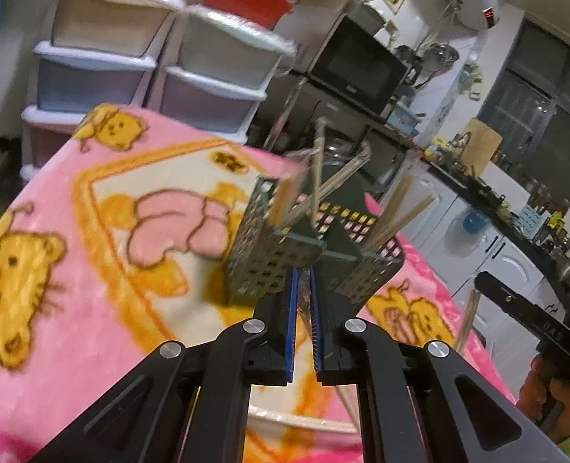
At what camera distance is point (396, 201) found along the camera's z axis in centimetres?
31.1

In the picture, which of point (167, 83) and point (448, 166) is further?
point (448, 166)

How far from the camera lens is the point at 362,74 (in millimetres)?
825

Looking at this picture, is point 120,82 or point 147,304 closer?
point 147,304

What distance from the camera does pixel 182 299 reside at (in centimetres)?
25.1

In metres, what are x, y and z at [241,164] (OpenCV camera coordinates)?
(-0.097, -0.146, 0.567)

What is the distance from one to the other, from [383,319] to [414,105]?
1.985m

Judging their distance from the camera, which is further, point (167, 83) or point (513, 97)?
point (513, 97)

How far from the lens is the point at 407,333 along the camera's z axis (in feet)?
1.194

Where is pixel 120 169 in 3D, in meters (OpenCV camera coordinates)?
(-0.259, -0.091, 0.353)

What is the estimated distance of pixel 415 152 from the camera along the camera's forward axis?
62.19 inches

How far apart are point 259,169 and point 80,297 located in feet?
1.538

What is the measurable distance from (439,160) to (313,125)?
131.2 cm

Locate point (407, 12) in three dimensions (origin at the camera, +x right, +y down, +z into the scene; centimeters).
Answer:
(78.1, -140.5, 114.8)

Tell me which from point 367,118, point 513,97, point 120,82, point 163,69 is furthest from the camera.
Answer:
point 513,97

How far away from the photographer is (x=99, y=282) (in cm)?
21.2

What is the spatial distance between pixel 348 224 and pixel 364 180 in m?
1.406

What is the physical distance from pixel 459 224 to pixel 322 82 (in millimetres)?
1275

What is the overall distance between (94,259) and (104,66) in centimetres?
49.2

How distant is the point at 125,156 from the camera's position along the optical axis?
385 mm

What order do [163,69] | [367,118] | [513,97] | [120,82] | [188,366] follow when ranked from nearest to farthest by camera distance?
1. [188,366]
2. [120,82]
3. [163,69]
4. [367,118]
5. [513,97]

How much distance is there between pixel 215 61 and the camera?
0.578 m

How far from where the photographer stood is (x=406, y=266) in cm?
54.9
